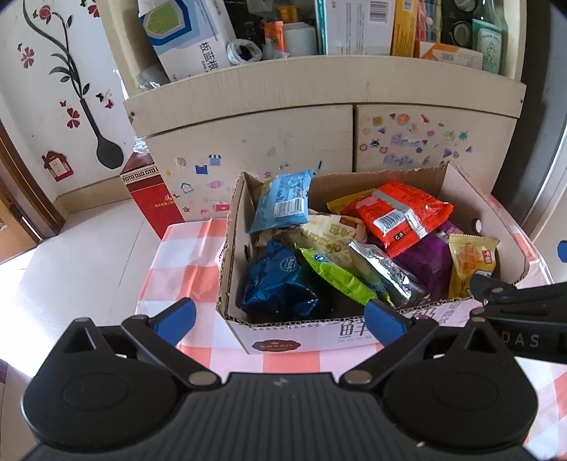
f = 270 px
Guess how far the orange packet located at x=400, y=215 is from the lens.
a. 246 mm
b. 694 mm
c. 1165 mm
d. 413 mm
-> a. 246 mm
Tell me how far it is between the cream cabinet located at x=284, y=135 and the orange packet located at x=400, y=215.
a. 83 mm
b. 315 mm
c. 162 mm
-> c. 162 mm
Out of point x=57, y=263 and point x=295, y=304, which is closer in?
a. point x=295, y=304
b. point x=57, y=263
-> a. point x=295, y=304
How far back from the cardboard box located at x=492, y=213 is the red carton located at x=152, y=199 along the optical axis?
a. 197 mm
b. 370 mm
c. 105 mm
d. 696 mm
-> b. 370 mm
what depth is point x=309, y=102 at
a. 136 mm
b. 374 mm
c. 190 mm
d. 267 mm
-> d. 267 mm
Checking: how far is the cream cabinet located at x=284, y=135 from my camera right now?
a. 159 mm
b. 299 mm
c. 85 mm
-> b. 299 mm
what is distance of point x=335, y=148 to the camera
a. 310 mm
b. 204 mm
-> a. 310 mm
